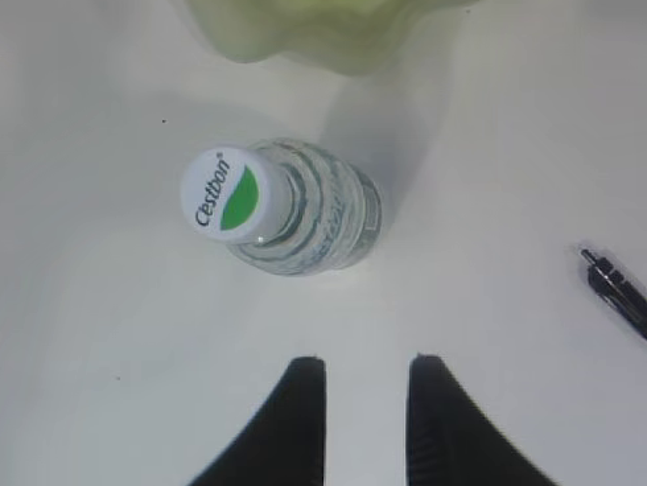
Side of the bottle with respect to the end effector: left or right? Tell me briefly.
I'd say left.

Say whether the arm needs to shift left or right to align with the pen. Tell me briefly.
The answer is right.

In the direction the gripper is pointing, how far off is the pen? (Unit: m) Tell me briefly.
Approx. 0.214 m.

Along the approach axis, how far is the bottle ahead of the jaws? (Unit: m) Tell me briefly.
Roughly 0.112 m ahead of the tips.

